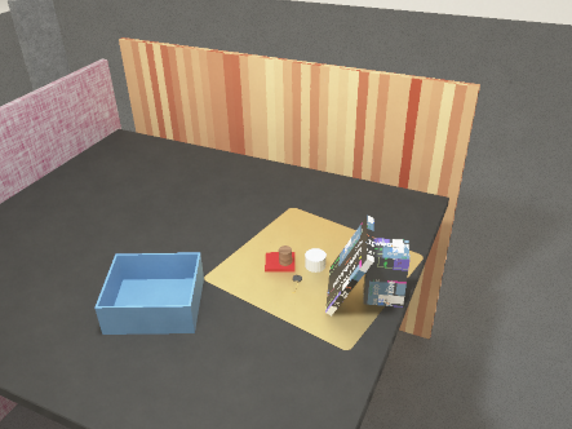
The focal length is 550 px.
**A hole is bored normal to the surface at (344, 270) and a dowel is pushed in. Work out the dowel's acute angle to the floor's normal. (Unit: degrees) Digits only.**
64

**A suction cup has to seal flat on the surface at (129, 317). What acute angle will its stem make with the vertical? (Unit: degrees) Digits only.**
90

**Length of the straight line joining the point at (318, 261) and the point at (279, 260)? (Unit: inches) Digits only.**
3.3

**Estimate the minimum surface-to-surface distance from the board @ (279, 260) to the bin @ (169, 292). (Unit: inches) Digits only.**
5.1

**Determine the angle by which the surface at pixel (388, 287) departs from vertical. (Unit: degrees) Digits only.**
0

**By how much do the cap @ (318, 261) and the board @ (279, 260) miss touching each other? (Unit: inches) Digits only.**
0.8

